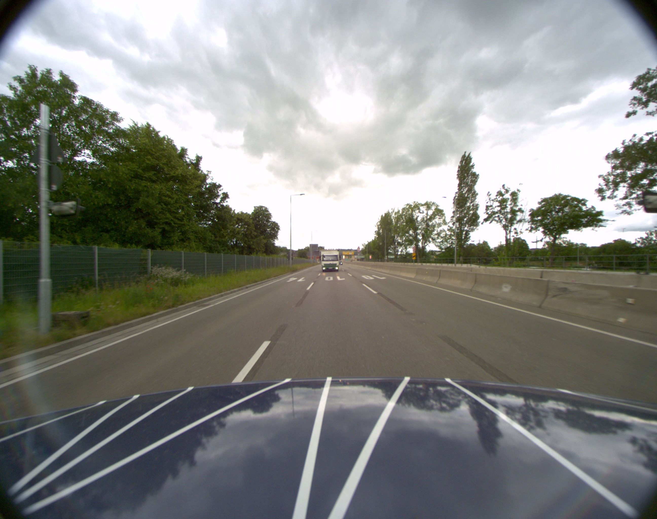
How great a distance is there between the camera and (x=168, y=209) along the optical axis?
1859cm

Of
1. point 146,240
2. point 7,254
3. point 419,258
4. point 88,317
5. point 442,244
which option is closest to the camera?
point 88,317

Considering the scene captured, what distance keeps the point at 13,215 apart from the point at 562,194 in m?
46.0

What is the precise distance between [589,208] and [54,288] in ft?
136

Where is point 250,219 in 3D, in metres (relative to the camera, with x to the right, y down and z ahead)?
(-15.95, -8.57, 46.39)

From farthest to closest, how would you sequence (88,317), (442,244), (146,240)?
(442,244) → (146,240) → (88,317)

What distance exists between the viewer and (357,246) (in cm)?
5097

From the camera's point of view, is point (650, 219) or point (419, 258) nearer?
point (650, 219)

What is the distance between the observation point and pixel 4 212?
1106 centimetres

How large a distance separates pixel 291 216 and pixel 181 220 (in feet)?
53.0

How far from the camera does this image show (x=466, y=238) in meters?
41.7

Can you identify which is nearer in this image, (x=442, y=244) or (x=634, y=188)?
(x=634, y=188)

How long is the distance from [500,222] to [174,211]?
40961 mm

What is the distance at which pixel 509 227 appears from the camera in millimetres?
35142

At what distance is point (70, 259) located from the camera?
783cm

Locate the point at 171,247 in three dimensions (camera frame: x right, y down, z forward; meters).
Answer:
(-12.84, -1.21, 18.75)

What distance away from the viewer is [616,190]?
20.1m

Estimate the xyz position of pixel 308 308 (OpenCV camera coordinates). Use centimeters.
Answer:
(-75, 163, 813)

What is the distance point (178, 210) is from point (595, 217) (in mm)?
39880

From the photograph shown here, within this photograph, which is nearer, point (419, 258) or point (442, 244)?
point (442, 244)

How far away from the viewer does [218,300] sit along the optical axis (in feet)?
33.9

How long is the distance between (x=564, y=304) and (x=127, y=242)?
23137mm

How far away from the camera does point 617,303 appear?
193 inches
